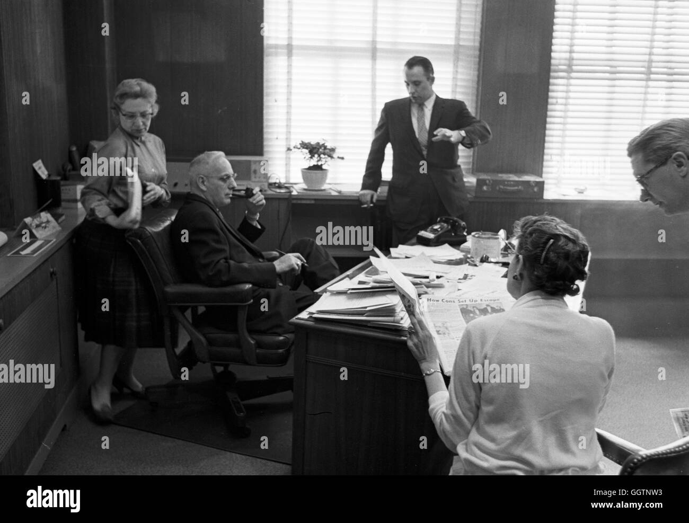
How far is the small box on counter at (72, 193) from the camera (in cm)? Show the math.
Edge pixels: (72, 180), (72, 209)
Real size ≈ 14.8 cm
Apparent size = 209 − 180 = 29 px
Focal length ≈ 740 px
Distance = focal length × real size ÷ apparent size = 740 × 14.8 ÷ 29 = 377.7 cm
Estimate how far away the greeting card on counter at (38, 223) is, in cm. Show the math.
Edge pixels: (18, 225), (60, 228)
Real size ≈ 18.5 cm
Apparent size = √((60 − 18)² + (228 − 225)²) = 42 px
Distance = focal length × real size ÷ apparent size = 740 × 18.5 ÷ 42 = 326.0 cm
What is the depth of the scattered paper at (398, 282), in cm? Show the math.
Edge pixels: (373, 247), (419, 312)
Real size ≈ 23.9 cm
Apparent size = √((419 − 373)² + (312 − 247)²) = 80 px
Distance = focal length × real size ÷ apparent size = 740 × 23.9 ÷ 80 = 221.1 cm
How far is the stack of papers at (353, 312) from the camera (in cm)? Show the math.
Edge pixels: (303, 311), (409, 323)
Real size ≈ 35.8 cm
Apparent size = √((409 − 303)² + (323 − 311)²) = 107 px
Distance = focal length × real size ÷ apparent size = 740 × 35.8 ÷ 107 = 247.6 cm
